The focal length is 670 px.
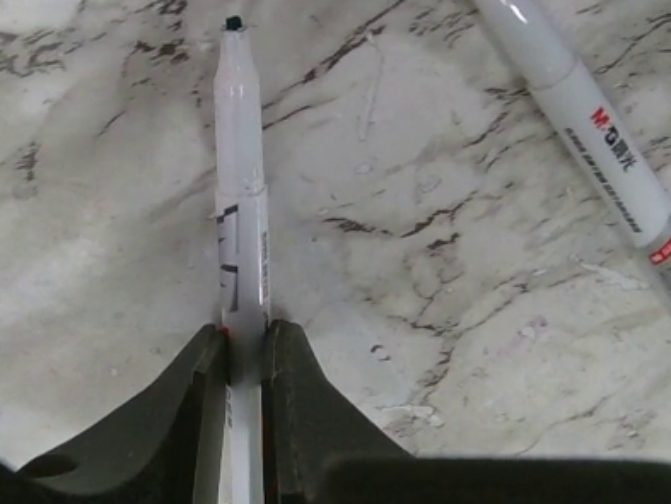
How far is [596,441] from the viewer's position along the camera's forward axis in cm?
18.9

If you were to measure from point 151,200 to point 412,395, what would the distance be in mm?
82

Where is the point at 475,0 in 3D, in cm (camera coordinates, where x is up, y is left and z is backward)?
(4.2, -2.3, -11.5)

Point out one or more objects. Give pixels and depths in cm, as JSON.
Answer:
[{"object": "pen", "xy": [241, 178], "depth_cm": 12.6}]

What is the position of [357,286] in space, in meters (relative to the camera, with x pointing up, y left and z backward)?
(-0.007, -0.005, -0.148)

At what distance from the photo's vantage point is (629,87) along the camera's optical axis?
0.435ft

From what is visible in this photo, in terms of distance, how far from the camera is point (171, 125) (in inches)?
4.80

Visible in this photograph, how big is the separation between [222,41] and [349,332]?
0.071 metres

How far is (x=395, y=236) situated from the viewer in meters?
0.142

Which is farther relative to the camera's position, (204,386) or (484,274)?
(484,274)

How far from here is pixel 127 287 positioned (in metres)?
0.139

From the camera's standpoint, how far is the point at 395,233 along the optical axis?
14.2cm

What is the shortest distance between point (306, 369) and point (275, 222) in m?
0.036

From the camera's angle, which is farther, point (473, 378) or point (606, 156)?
point (473, 378)

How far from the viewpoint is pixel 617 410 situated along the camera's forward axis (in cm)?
18.3

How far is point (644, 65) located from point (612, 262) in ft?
0.147

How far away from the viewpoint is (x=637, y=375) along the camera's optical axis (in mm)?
177

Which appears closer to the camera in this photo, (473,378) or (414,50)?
(414,50)
